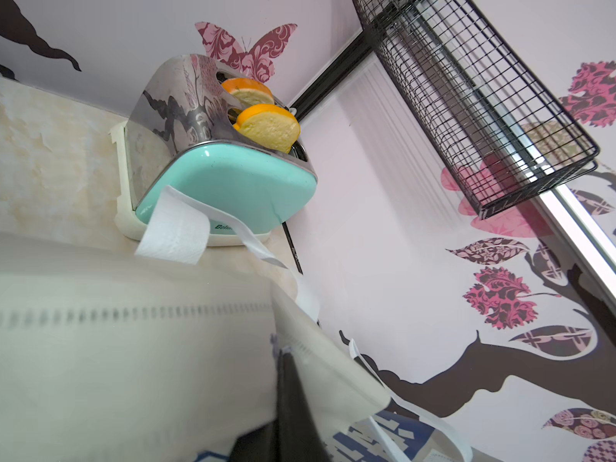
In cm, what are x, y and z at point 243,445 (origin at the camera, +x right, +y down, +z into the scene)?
(-1.5, 4.5, 5.9)

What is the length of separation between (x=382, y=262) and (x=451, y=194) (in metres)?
0.162

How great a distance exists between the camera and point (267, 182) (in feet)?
1.063

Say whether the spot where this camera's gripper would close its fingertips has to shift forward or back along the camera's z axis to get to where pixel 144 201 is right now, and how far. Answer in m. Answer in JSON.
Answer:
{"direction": "forward", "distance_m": 0.186}

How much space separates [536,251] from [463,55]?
0.295 m

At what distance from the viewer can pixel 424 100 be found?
1.533ft

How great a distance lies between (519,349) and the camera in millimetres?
428

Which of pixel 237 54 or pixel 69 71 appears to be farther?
pixel 237 54

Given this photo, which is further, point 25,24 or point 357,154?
point 357,154

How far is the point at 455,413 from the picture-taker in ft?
1.537

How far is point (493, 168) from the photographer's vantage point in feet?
1.386

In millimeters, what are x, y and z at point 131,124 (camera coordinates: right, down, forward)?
(-246, -139, 328)

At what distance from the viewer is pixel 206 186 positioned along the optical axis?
0.918 feet

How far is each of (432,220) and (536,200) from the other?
133 millimetres

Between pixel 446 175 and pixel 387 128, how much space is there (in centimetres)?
13.9

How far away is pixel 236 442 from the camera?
0.061m

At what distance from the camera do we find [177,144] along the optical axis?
0.261m

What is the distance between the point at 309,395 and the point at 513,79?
1.611 ft

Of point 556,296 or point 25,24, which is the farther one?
point 556,296

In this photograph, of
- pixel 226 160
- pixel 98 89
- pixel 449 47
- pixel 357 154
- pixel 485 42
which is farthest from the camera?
pixel 357 154

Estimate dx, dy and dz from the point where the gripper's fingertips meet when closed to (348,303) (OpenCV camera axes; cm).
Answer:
(9.2, 9.4, 47.0)

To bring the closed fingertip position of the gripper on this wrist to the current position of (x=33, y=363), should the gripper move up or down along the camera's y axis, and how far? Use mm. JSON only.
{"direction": "up", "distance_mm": 24}

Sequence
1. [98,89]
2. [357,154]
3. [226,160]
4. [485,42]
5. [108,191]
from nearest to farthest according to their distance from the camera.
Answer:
[226,160] → [108,191] → [98,89] → [485,42] → [357,154]

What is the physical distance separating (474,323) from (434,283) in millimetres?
75

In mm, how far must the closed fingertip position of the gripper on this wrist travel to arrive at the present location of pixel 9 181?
361

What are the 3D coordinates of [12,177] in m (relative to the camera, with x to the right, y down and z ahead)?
(-0.328, -0.055, 0.246)

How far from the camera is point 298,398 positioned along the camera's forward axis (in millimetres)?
74
